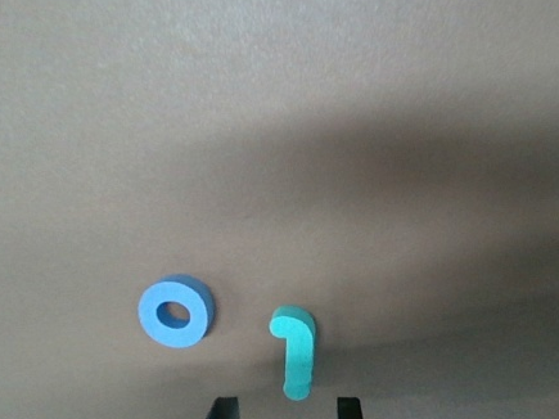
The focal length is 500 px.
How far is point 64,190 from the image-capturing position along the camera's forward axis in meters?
0.17

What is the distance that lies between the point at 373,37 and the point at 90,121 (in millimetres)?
92

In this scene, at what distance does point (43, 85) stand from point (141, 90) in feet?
0.11

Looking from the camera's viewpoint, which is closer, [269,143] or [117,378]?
[269,143]

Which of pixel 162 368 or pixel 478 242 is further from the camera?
pixel 162 368

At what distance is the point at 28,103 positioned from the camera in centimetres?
16.7

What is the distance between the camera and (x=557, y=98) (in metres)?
0.14

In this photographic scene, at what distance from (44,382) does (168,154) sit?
0.10 meters

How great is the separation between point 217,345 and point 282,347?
0.02 metres

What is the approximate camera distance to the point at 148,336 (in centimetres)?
18.2

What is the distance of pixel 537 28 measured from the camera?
139mm

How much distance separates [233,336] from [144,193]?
58 mm

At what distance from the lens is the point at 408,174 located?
0.15 metres

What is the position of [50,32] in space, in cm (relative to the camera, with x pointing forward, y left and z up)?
(16.0, 7.0, 5.4)

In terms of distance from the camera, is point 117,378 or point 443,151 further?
point 117,378

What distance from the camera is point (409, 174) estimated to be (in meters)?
0.15

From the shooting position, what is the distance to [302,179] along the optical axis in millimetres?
160

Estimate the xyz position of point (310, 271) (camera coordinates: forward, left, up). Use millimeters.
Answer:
(167, -11, -21)

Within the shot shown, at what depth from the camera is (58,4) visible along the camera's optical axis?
0.518 feet

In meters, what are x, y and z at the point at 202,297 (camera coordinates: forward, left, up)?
(0.169, 0.026, -0.030)

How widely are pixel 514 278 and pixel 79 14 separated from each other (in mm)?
160
